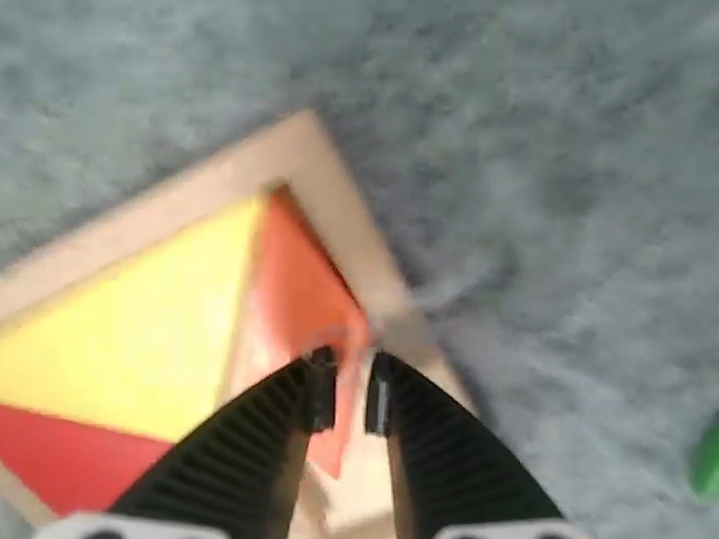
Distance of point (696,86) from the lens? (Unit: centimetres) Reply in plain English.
The z-distance from the camera to point (696,86) is 9.5 centimeters.
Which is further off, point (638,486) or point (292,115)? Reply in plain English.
Comparing point (292,115) and point (638,486), the more distant object is point (638,486).
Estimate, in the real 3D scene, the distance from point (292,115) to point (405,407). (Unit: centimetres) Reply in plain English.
In the real scene, point (292,115) and point (405,407) are separated by 6.0 centimeters, point to point.
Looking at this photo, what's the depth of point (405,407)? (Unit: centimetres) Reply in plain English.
In camera coordinates, point (405,407) has a depth of 10.6 centimeters.
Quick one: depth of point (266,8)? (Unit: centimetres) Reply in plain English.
The z-distance from the camera to point (266,8) is 9.3 centimeters.
